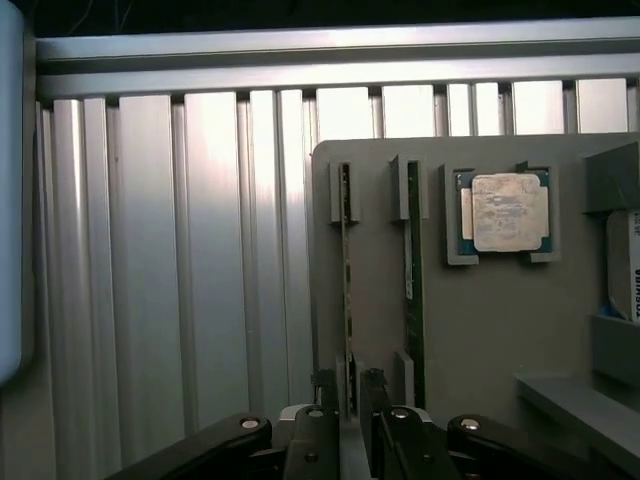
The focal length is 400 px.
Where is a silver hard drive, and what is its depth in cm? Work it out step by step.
Location: (625, 265)
Edges: (623, 211), (623, 317)
Size in pixels = 317 - 211 = 106 px
Actual size ≈ 5.8 cm
Distance from the camera = focal length * actual size / size in pixels = 400 * 5.8 / 106 = 21.9 cm
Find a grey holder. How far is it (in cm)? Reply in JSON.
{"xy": [480, 330], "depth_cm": 23.1}
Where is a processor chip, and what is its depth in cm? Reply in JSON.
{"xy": [509, 213], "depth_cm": 21.7}
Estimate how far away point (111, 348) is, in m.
0.236
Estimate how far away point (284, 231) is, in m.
0.238
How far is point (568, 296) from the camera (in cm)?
23.1
